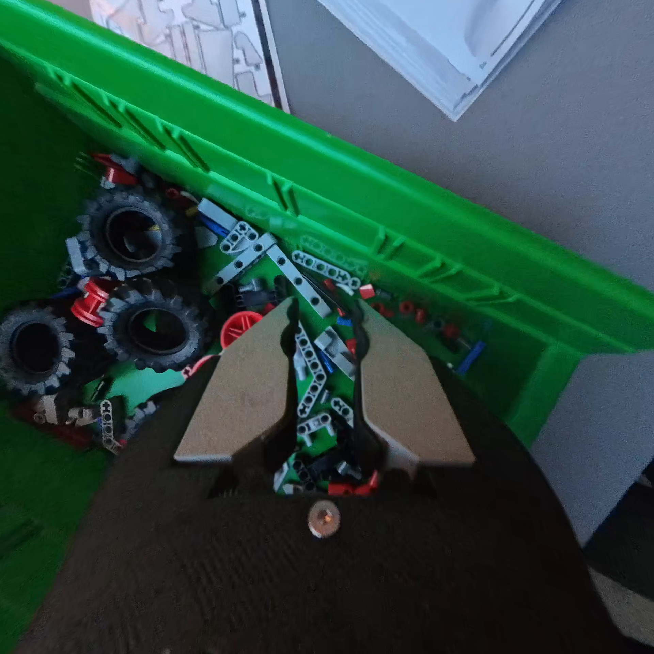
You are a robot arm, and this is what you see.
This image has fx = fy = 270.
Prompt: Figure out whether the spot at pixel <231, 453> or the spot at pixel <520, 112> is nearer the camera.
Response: spot at pixel <231, 453>

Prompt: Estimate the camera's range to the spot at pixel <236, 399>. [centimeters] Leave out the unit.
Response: 7.8

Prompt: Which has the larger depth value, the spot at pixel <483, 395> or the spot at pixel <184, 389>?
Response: spot at pixel <483, 395>

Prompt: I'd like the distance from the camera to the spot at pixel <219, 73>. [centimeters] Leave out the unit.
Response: 17.8

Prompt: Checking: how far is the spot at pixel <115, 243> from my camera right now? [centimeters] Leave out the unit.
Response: 15.5

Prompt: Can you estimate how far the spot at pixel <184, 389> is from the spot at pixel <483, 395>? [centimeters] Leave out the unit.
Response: 15.4

